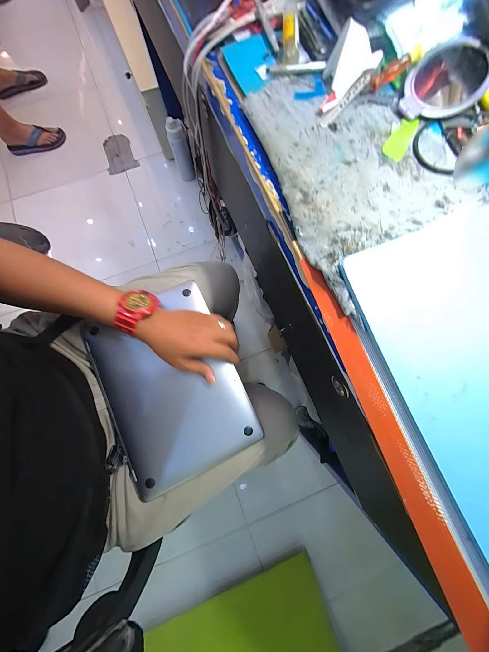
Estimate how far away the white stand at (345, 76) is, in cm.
25.9
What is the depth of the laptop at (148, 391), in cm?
37.3
